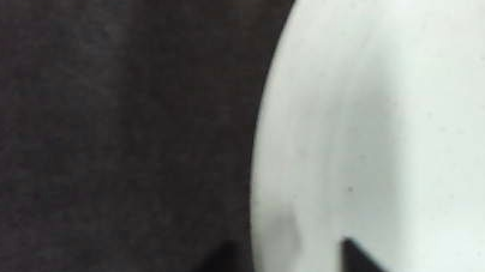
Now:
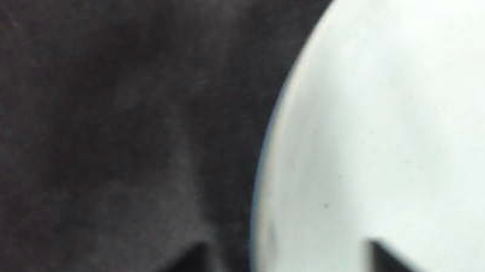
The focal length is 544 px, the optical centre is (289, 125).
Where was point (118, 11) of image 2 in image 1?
out of view
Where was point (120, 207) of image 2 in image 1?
out of view
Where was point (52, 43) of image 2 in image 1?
out of view
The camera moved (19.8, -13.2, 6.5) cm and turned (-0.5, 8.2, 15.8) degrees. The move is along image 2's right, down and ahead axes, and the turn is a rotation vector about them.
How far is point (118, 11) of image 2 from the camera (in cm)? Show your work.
In image 1: out of view, so can't triangulate
Estimated depth ≈ 15.6 cm
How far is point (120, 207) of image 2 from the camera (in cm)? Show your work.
In image 1: out of view, so can't triangulate
Estimated depth ≈ 15.1 cm
